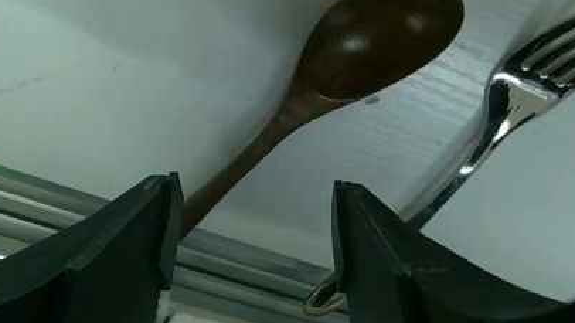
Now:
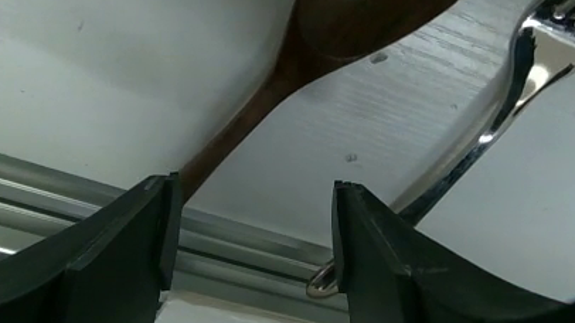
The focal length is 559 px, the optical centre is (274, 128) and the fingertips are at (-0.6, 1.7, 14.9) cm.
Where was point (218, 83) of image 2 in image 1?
[230, 120]
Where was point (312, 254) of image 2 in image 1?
[309, 274]
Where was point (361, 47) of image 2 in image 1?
[357, 90]
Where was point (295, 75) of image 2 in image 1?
[299, 114]
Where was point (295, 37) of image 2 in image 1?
[300, 83]
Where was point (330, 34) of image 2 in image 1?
[331, 79]
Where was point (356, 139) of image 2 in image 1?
[351, 169]
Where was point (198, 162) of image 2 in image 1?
[208, 189]
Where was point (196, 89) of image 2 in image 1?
[210, 125]
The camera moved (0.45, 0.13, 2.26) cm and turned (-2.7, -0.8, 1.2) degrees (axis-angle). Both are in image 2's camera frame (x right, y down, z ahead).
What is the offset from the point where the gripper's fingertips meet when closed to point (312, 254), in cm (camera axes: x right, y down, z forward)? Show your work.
Same point in image 1: (309, 274)
Lens distortion: small
Corrected for the turn = (309, 274) rotated by (2.7, 0.8, -1.2) degrees = (319, 245)
Shift in y = 245 - 254 = -9 px, too small to triangulate
Estimated depth ~ 21.4 cm
Right of the camera = (x - centre x) * depth / focal length = (312 - 274) * 21.4 / 559 = 1.5 cm
Down from the camera = (y - centre y) * depth / focal length = (254 - 128) * 21.4 / 559 = 4.8 cm
From the fingertips = (right, down, depth) - fingertips = (1.5, 4.8, 21.4) - (-0.6, 1.7, 14.9) = (2.1, 3.1, 6.5) cm
Between the fingers? no
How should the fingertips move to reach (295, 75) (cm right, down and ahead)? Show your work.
Same point in image 1: (299, 114)
Lens distortion: small
Corrected for the turn = (299, 114) rotated by (2.7, 0.8, -1.2) degrees = (306, 87)
Shift in y = 87 - 75 = 12 px
Pixels from centre = 87 - 128 = -41 px
Depth = (focal length * move down - pixels from centre * move ahead) / shift = (559 * 0.13 - (-41) * 2.26) / 12 = (72.67 - (-92.66)) / 12 = 165.33 / 12 = 13.8 cm
Right of the camera = (x - centre x) * depth / focal length = (295 - 274) * 13.8 / 559 = 0.5 cm
Down from the camera = (y - centre y) * depth / focal length = (75 - 128) * 13.8 / 559 = -1.3 cm
From the fingertips = (right, down, depth) - fingertips = (0.5, -1.3, 13.8) - (-0.6, 1.7, 14.9) = (1.1, -3.0, -1.1) cm
Between the fingers? no
